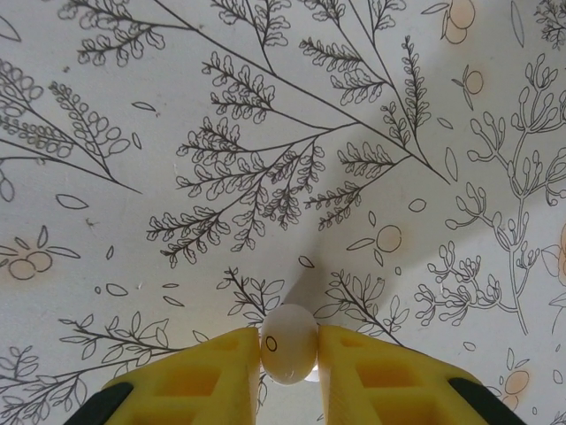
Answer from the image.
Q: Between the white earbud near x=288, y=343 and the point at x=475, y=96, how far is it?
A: Approximately 93 millimetres
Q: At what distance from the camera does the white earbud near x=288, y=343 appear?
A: Approximately 87 millimetres
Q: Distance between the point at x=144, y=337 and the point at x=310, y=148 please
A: Approximately 66 millimetres
